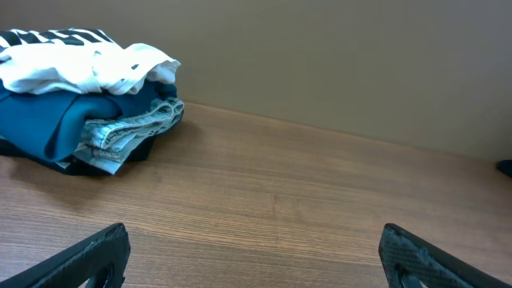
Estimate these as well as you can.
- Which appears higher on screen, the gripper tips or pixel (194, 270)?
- the gripper tips
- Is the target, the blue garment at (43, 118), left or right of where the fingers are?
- left
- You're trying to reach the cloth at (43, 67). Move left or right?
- left
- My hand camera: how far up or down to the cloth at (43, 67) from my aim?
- up by 25 millimetres
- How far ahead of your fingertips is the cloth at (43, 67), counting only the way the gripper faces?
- 215 millimetres
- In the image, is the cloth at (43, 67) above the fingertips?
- yes
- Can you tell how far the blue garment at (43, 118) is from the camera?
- 261 millimetres
